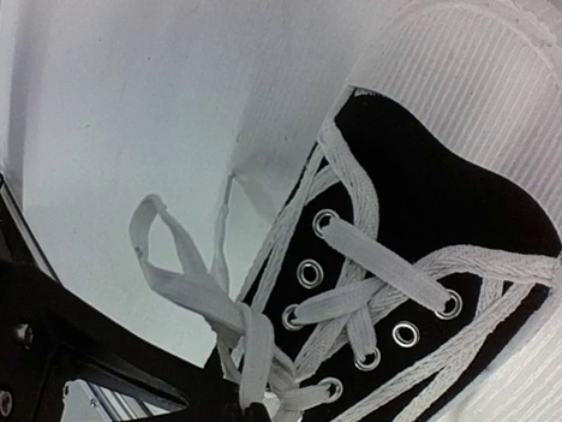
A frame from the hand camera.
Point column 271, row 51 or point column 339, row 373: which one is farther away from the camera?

point column 271, row 51

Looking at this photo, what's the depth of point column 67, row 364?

112 mm

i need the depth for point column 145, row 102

247 mm

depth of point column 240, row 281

223 mm

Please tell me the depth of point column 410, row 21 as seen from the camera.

101 mm

